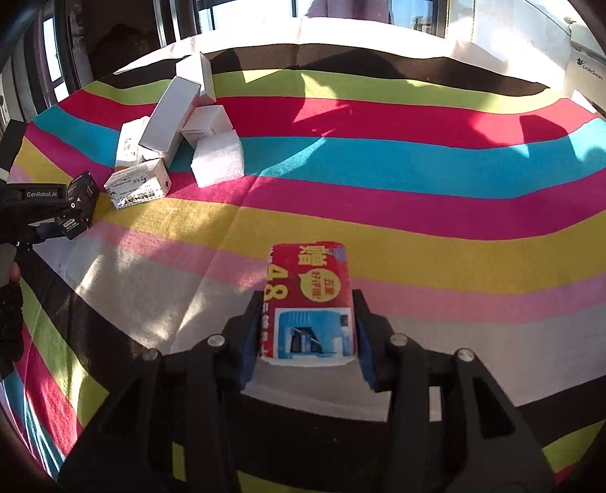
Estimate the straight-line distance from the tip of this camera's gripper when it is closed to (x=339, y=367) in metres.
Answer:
0.041

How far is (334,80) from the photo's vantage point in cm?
23.8

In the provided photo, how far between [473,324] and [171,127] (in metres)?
0.292

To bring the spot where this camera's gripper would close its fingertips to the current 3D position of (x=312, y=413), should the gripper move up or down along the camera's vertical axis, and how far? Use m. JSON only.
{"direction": "down", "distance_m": 0.048}

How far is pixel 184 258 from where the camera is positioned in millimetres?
151

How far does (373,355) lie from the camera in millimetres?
74

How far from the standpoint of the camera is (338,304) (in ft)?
0.321

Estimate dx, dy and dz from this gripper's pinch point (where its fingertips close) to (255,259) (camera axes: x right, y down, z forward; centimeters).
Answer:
(-3.4, -2.3, 2.1)

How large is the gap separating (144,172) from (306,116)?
0.184 meters

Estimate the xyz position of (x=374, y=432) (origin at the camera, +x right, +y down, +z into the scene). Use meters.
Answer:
(0.033, 0.094, 0.081)

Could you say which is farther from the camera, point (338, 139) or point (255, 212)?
point (338, 139)

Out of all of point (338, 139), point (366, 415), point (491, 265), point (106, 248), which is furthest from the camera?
point (338, 139)

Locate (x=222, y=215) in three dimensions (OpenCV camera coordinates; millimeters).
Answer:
(-68, -19, 177)

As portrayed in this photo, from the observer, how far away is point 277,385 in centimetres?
10.0

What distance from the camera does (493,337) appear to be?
102 millimetres

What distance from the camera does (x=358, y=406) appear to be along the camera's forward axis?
9.1cm

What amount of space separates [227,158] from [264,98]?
122 mm

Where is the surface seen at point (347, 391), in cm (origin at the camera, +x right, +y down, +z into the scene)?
(2.0, 7.6, 9.7)

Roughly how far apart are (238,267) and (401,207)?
13.0 cm

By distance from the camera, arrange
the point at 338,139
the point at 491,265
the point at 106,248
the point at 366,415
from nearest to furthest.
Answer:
the point at 366,415
the point at 491,265
the point at 106,248
the point at 338,139

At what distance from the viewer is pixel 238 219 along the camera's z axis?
0.174 metres

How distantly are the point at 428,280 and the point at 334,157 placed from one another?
0.139m

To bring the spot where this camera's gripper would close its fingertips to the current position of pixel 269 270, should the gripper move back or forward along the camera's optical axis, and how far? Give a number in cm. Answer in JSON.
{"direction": "back", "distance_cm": 2.0}

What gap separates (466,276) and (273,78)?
0.989 ft

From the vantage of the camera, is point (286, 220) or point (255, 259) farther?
point (286, 220)

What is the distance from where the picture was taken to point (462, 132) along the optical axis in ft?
0.631

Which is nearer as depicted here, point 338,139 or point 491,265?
point 491,265
